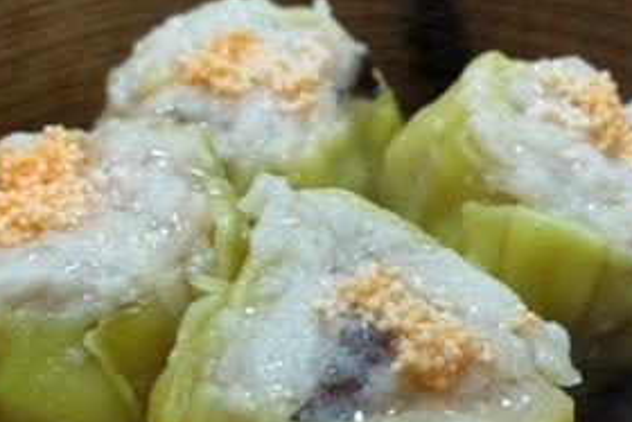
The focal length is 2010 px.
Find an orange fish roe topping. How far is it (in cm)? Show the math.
Pixel: (409, 326)
Opposite edges: (341, 278), (472, 366)
Size in pixels = √((472 − 341)² + (366 − 278)²) = 158 px
True size ≈ 1.4 cm
Depth = focal length × true size ÷ size in pixels = 2010 × 1.4 ÷ 158 = 17.8 cm
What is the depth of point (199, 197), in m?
0.195
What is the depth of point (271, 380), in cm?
17.7
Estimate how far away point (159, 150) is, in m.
0.199
